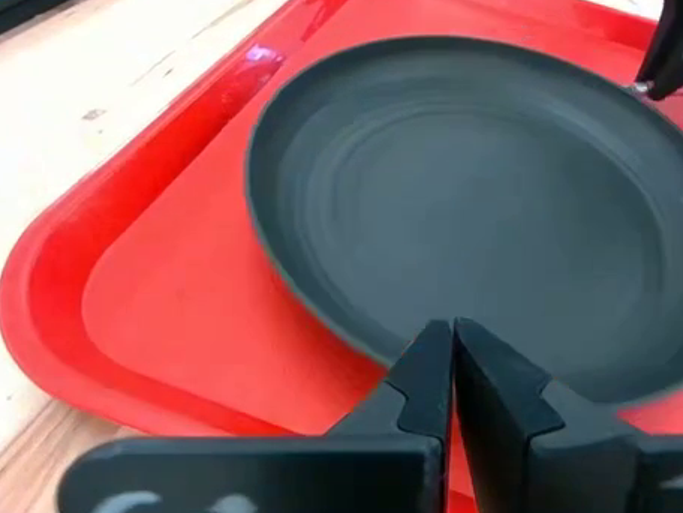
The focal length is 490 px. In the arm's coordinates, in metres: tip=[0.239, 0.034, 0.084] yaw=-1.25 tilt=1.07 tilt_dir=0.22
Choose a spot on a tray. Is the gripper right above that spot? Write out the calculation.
Tray: at (159, 330)
Where the gripper would land: (392, 468)
Error right in the image ≈ -0.098 m
Error up in the image ≈ 0.051 m
Image right, in the arm's axes = (cos(yaw), sin(yaw)) = (cos(-1.25), sin(-1.25)) = (0.315, -0.949)
Image up, in the arm's axes = (-sin(yaw), cos(yaw)) = (0.949, 0.315)
Move = error right × image right + error up × image up = -0.098 × (0.315, -0.949) + 0.051 × (0.949, 0.315) = (0.018, 0.109) m
Goal = tip + move = (0.239, 0.034) + (0.018, 0.109) = (0.257, 0.143) m
Length of the move = √(0.018² + 0.109²) = 0.110 m
Lined up (within 0.02 m)? 0.110 ≥ 0.02, so no
